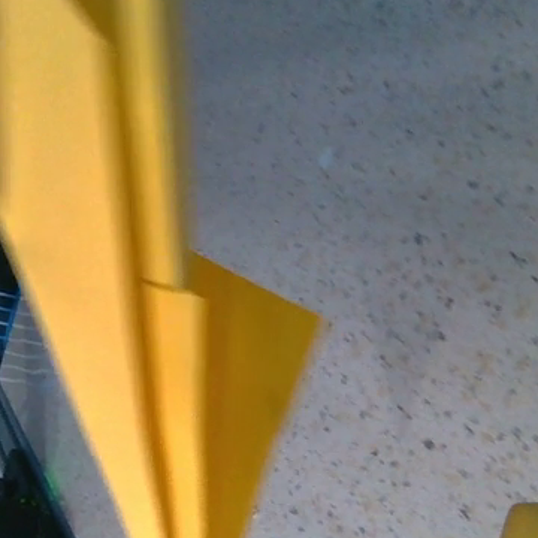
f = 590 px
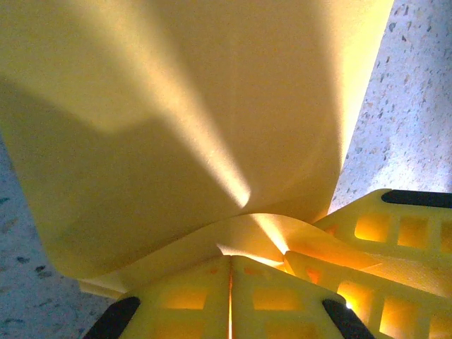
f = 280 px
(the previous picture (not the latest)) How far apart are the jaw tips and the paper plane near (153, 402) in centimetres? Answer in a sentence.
Distance from the claw tips to the paper plane near (153, 402) is estimated at 3.1 cm.
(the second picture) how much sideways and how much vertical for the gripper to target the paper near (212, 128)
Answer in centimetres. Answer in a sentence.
The lateral and vertical move bringing the gripper in line with the paper near (212, 128) is 0.5 cm left and 5.0 cm up.
